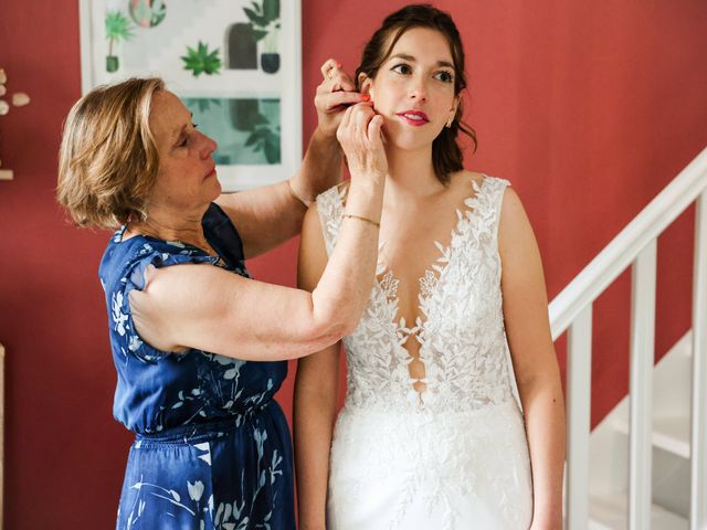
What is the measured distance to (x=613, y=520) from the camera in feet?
8.46

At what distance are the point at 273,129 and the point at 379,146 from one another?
1167mm

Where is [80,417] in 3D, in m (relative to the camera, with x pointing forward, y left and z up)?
(2.45, 0.83, -0.46)

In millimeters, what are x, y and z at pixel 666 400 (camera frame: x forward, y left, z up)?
(2904, -1124, -486)

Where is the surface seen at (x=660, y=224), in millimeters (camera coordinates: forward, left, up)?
(2117, -802, 106)

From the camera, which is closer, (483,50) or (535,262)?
(535,262)

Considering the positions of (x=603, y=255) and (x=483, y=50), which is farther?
(x=483, y=50)

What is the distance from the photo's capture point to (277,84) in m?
2.51

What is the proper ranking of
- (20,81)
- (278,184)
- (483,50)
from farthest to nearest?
1. (483,50)
2. (20,81)
3. (278,184)

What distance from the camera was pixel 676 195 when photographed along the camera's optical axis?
212cm

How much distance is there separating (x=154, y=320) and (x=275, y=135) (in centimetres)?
128

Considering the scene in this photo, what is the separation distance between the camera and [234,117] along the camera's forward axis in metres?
2.50

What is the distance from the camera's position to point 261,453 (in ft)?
4.96

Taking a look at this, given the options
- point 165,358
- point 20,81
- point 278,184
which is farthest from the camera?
point 20,81

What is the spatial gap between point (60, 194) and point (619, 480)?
2279 millimetres

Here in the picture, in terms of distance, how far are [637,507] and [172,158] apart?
1.54 m

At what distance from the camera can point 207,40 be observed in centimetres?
245

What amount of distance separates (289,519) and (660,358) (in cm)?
190

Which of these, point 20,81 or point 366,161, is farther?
point 20,81

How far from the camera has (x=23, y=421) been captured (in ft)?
7.87

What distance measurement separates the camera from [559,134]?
111 inches

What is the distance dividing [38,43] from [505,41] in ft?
4.88

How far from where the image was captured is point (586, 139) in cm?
286
